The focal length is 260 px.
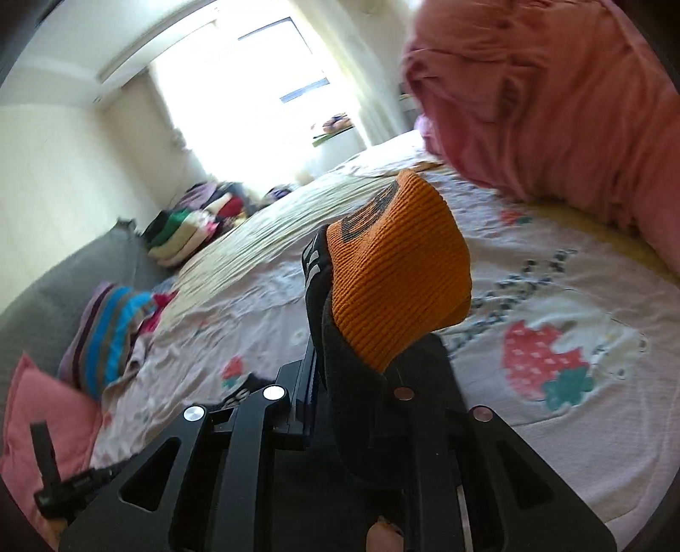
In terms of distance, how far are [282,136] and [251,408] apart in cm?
286.0

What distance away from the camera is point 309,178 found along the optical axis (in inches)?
101.18

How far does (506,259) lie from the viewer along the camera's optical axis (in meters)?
0.287

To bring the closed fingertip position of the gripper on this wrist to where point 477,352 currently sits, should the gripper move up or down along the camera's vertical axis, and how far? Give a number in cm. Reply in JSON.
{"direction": "down", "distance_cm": 3.8}

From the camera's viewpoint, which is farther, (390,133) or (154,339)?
(390,133)

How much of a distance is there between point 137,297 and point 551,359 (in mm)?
1298

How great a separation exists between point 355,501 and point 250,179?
9.231 feet

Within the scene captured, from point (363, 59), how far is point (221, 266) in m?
2.608

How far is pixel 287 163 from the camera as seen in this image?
2.531m

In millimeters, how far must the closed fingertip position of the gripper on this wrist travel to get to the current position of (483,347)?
181

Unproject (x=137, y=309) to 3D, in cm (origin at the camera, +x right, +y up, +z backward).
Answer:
(-83.2, -12.7, -84.5)

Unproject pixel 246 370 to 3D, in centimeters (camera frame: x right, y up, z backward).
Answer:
(-15.4, -15.5, -40.4)

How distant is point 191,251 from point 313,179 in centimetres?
145.6

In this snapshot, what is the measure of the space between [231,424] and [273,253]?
683 millimetres

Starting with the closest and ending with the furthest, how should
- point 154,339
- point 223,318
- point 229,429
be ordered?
point 229,429 → point 223,318 → point 154,339

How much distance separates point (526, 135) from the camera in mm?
261

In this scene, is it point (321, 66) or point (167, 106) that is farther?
point (321, 66)

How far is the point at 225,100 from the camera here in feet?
6.763

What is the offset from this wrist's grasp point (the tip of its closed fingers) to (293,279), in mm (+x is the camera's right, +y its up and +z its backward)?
(-96, 36, -431)

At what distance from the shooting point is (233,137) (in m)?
2.274

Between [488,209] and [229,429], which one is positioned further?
[488,209]

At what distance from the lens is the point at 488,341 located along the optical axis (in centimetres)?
23.2

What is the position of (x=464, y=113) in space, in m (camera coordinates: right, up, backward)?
(0.196, 0.256, -0.310)

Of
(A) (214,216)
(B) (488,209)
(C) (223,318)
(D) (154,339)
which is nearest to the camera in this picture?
(B) (488,209)

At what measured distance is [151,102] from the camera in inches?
70.73

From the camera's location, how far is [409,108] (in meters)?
2.375

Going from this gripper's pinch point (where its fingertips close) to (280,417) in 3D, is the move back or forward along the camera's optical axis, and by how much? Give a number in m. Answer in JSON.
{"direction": "back", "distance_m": 0.061}
